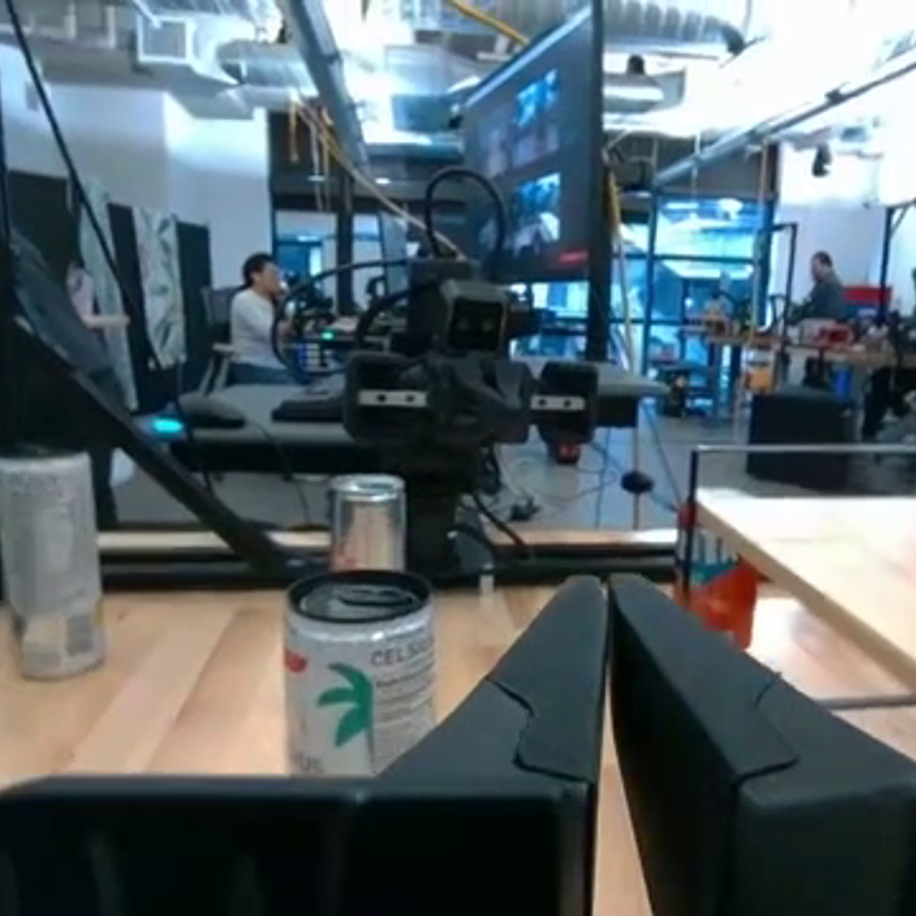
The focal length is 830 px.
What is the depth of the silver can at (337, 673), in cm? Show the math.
Actual size ≈ 5.3 cm
Edges: (286, 673), (433, 673)
Apparent size = 433 − 286 = 147 px
Distance = focal length × actual size ÷ apparent size = 830 × 5.3 ÷ 147 = 29.9 cm
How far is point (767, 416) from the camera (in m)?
4.554
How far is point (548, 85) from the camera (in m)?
1.231
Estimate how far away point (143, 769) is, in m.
0.472
